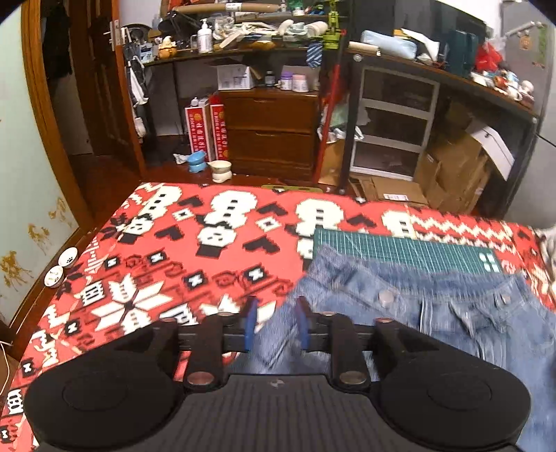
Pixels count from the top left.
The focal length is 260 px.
* **the red blanket at pixel x=156, y=264 distance from viewpoint:** 29.8 cm
* **the surface at x=368, y=251 observed depth:** 31.6 cm
* **nearest to cam (the surface at x=441, y=118|the surface at x=264, y=236):** the surface at x=264, y=236
* **camera depth of the surface at x=97, y=62:** 117.5 cm
* **the surface at x=435, y=349 depth estimate:** 6.7 cm
* **camera distance the surface at x=84, y=82 minus the surface at x=321, y=220:** 101.0 cm
* **true distance the surface at x=321, y=220 to the red blanket at pixel x=156, y=264:** 23.1 cm
